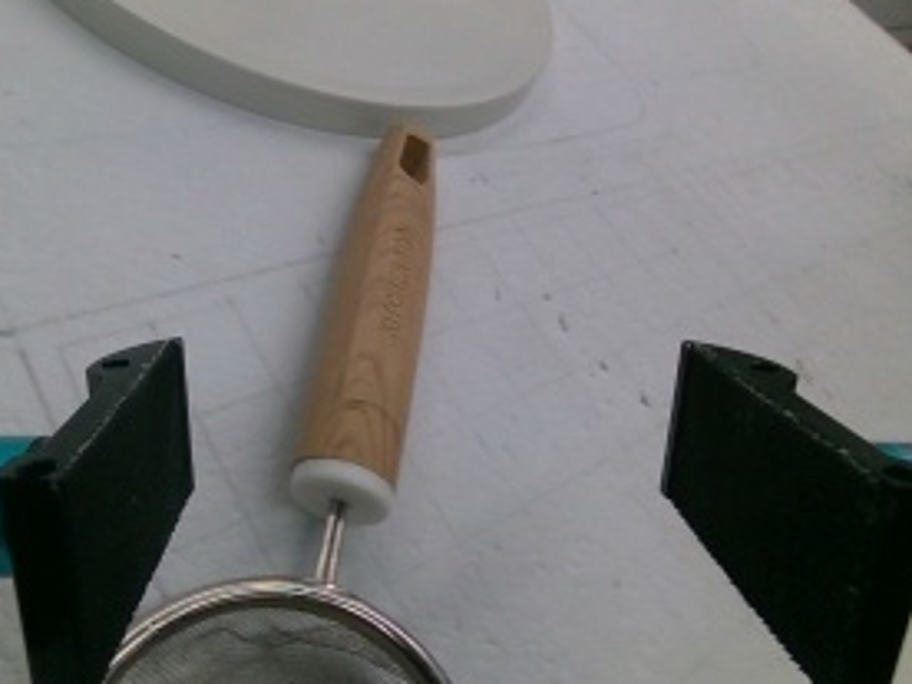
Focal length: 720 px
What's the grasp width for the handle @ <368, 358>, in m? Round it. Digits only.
0.02
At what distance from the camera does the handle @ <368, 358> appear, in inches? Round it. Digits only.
6
